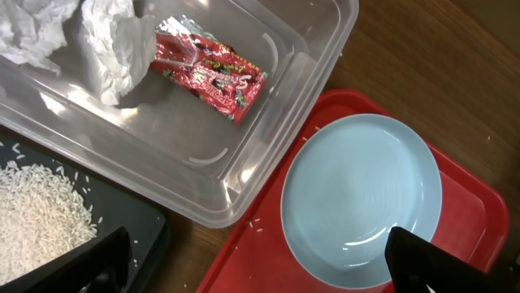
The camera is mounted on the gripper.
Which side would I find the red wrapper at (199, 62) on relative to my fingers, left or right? Left
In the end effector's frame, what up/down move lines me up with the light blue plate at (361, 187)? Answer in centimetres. Down 9.8 centimetres
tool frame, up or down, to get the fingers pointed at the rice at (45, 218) Down
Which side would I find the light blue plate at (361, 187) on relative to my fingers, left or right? Right
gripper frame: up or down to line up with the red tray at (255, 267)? Down
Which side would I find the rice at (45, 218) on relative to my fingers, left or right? Left
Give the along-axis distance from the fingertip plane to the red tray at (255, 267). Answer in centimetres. 12.3 centimetres
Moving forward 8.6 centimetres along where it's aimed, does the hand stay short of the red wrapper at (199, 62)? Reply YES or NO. YES
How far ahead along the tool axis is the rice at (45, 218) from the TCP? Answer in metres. 0.114 metres
